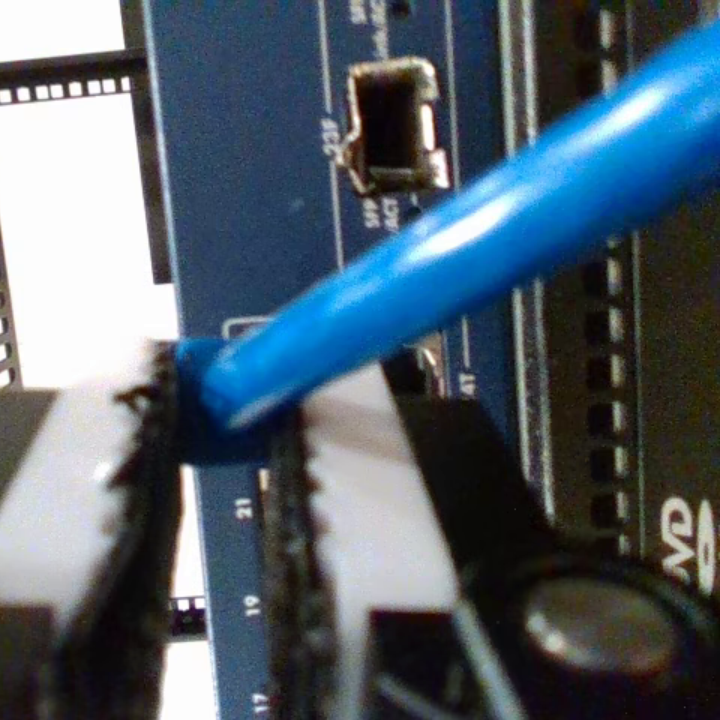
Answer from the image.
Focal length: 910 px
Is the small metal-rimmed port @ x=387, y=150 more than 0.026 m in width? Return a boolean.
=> false
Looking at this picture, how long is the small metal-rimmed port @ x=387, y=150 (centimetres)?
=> I make the small metal-rimmed port @ x=387, y=150 about 1.6 cm.
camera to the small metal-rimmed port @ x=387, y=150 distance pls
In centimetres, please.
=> Estimated at 11.7 cm.
